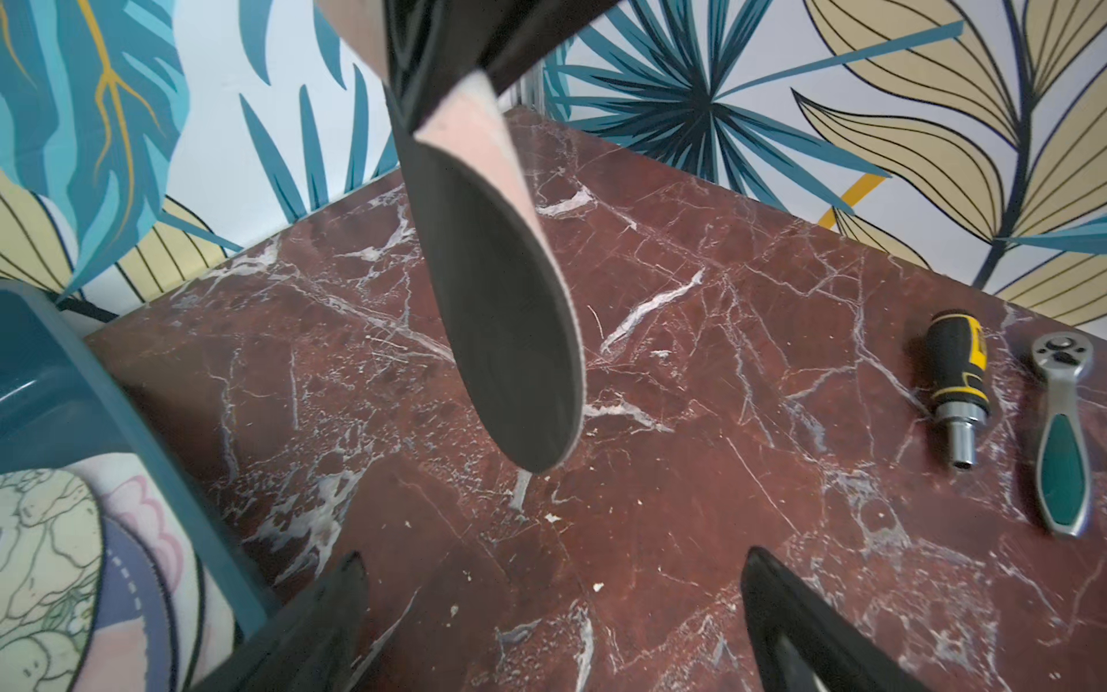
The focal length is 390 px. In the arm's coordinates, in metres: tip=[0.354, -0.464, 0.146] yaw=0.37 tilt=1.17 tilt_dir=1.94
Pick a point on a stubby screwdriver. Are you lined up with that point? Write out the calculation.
Stubby screwdriver: at (956, 384)
Spot straight below the gripper: (550, 629)
Error right in the image ≈ 0.261 m
Error up in the image ≈ 0.120 m
Image right, in the arm's axes = (cos(yaw), sin(yaw)) = (cos(0.37), sin(0.37)) = (0.932, 0.362)
Image up, in the arm's axes = (-sin(yaw), cos(yaw)) = (-0.362, 0.932)
Move = error right · image right + error up · image up = 0.261 · (0.932, 0.362) + 0.120 · (-0.362, 0.932) = (0.200, 0.206) m
Target = tip + move = (0.354, -0.464) + (0.200, 0.206) = (0.554, -0.258) m
Distance to move = √(0.200² + 0.206²) = 0.287 m
Lined up (within 0.02 m)? 0.287 ≥ 0.02, so no
